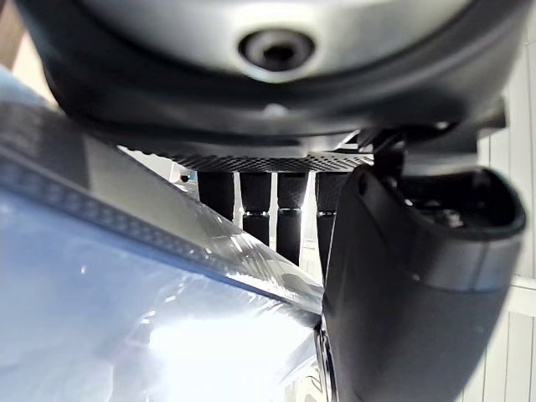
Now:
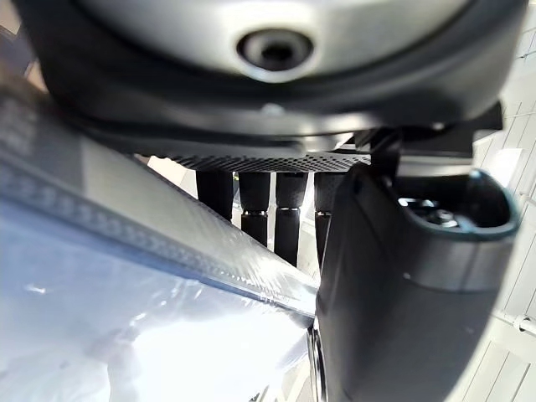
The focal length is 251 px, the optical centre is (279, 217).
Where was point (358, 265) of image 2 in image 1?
on the gripper
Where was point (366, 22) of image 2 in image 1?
moved
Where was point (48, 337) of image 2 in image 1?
out of view
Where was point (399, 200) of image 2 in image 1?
moved
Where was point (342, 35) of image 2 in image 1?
moved
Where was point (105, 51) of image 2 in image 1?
on the gripper
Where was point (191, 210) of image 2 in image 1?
moved
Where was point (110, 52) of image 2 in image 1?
on the gripper
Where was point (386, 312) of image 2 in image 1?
on the gripper
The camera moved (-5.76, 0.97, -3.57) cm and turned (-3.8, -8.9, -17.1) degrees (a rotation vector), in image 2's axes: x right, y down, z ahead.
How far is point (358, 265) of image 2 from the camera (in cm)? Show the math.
Same point in image 1: it moves with the camera, so can't triangulate
Depth by eye ≈ 5.6 cm
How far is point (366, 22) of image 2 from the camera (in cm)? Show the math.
Same point in image 1: it moved, so can't triangulate
Depth by eye ≈ 3.5 cm
